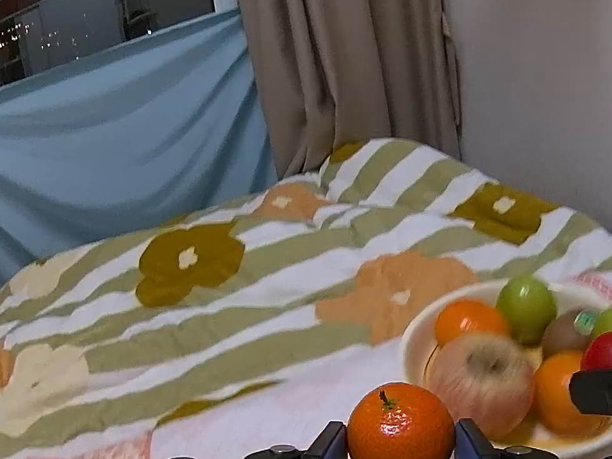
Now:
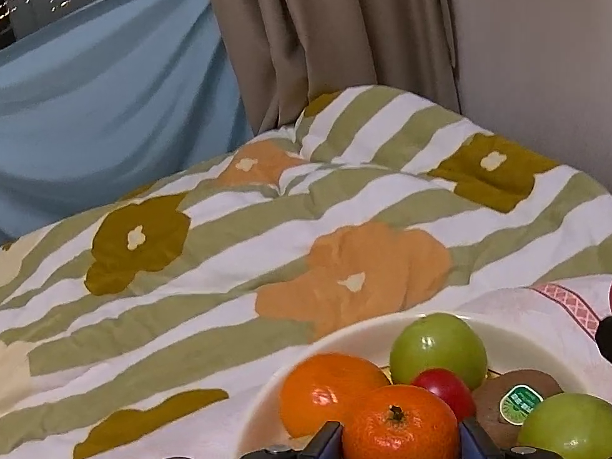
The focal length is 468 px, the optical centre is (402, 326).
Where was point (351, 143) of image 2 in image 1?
[377, 188]
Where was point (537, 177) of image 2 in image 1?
[542, 217]
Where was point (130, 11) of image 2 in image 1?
[170, 52]
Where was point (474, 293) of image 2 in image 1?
hidden
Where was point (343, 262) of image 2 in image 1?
[386, 283]
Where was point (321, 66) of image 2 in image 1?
[345, 118]
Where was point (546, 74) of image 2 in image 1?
[543, 130]
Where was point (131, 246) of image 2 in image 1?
[183, 265]
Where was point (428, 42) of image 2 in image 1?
[437, 101]
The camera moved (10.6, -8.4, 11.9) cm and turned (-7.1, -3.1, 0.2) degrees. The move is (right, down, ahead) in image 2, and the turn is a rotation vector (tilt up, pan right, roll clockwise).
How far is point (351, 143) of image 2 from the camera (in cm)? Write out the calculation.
In image 1: (377, 188)
Lens distortion: too large to triangulate
Depth by eye ≈ 97.3 cm
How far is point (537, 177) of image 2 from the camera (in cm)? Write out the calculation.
In image 1: (542, 217)
Lens distortion: too large to triangulate
Depth by eye ≈ 72.9 cm
